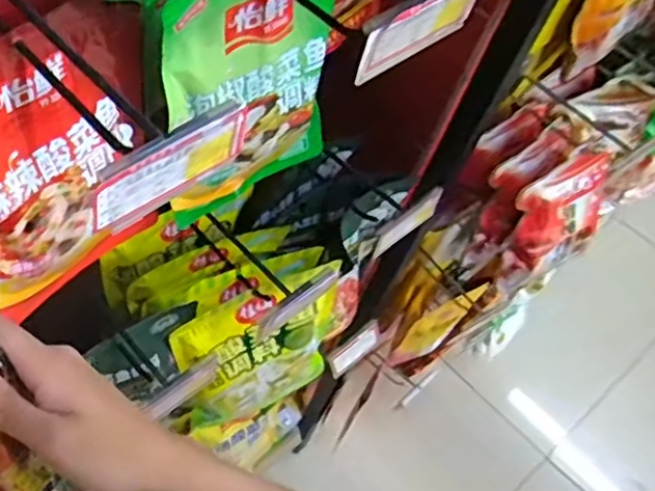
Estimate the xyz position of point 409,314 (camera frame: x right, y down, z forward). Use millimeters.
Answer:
(126, 112, 1156)

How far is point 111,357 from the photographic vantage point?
25.82 inches

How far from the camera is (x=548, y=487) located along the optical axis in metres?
1.728

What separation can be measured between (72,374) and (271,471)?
1.296 m

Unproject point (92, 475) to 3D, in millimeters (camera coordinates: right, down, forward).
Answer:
(-125, 124, 345)

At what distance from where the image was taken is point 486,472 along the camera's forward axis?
1696mm

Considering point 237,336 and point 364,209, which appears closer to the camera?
point 237,336

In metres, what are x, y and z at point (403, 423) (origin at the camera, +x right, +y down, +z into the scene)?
(0.164, 0.410, 1.632)

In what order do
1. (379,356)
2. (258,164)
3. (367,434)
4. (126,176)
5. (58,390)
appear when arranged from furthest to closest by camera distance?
(367,434) > (379,356) > (258,164) > (58,390) > (126,176)

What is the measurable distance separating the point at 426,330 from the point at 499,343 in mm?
603

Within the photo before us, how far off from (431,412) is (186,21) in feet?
4.462

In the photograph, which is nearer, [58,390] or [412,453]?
[58,390]

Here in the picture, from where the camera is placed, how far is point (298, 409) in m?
1.469

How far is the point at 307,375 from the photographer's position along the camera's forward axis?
0.912m

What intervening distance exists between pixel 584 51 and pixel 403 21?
0.519 metres

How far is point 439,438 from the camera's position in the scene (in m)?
1.682

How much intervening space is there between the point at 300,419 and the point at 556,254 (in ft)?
2.477

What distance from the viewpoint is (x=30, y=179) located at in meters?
0.458

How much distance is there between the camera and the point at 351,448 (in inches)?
62.07

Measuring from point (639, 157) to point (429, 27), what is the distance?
0.704 metres

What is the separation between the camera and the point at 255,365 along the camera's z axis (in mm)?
807

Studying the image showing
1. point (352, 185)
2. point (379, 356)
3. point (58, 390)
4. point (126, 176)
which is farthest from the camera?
point (379, 356)
